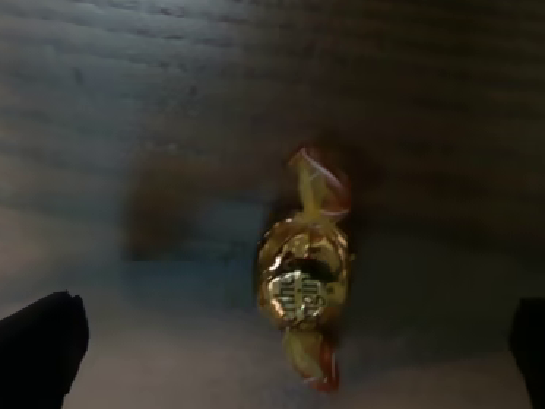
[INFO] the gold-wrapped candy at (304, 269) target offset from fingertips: 0.0 inches left, then 0.3 inches up, then 0.0 inches back
